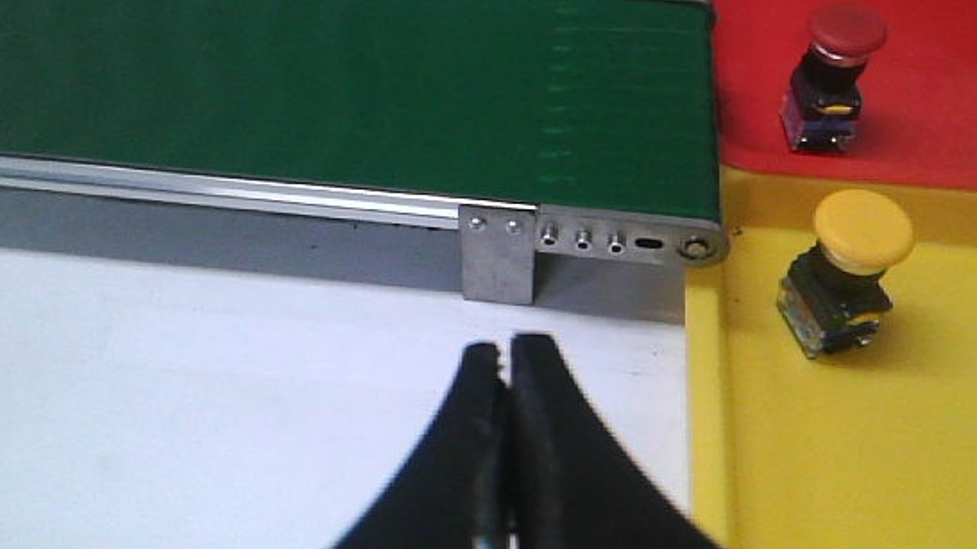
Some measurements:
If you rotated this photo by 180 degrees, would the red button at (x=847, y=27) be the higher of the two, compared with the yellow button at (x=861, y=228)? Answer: no
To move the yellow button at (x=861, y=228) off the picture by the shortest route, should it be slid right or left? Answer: right
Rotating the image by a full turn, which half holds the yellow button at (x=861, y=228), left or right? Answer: right
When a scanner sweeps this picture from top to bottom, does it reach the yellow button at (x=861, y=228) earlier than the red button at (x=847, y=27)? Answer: no
